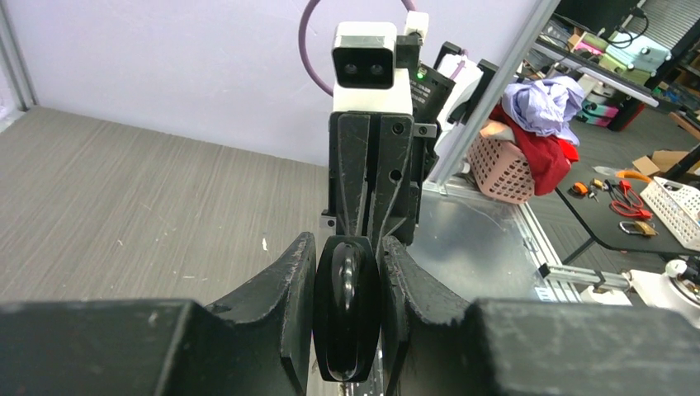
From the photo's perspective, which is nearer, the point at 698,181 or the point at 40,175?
the point at 40,175

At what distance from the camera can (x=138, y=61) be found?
2.479ft

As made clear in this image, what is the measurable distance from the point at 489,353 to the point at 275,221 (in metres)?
0.737

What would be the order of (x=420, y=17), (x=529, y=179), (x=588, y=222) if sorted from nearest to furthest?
1. (x=420, y=17)
2. (x=529, y=179)
3. (x=588, y=222)

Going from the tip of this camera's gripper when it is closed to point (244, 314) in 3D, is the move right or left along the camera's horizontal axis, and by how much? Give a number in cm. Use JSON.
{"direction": "left", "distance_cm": 1.7}

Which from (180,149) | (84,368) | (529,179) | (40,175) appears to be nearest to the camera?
(84,368)

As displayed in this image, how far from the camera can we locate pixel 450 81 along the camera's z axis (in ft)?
1.024

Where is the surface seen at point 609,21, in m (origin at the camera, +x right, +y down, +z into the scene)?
(0.570, -0.391, 0.773)

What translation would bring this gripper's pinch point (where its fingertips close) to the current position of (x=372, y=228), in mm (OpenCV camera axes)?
(17, 0, 74)

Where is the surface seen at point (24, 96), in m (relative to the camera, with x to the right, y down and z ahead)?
(-0.720, -0.229, 0.782)

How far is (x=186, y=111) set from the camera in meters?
0.838

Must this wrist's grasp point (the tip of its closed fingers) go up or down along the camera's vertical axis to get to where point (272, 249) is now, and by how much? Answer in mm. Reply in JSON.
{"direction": "down", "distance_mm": 79}

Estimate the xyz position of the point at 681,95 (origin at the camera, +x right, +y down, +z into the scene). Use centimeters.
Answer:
(421.9, -133.6, 449.6)

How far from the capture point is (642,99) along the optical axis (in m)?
0.839

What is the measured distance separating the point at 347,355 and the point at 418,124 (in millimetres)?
185

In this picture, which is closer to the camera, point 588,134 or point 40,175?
point 40,175

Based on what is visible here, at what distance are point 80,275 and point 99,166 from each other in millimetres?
266

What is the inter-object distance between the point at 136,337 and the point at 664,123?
6295 millimetres

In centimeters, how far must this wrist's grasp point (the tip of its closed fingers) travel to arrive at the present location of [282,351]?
7.7

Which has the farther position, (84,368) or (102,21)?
(102,21)

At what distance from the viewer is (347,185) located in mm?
239

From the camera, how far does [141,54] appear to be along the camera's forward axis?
745 mm

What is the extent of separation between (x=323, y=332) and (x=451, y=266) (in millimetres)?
727

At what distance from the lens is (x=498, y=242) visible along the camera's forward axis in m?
0.906

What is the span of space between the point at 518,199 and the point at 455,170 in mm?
203

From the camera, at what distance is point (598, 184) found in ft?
4.344

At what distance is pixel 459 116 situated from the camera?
592 millimetres
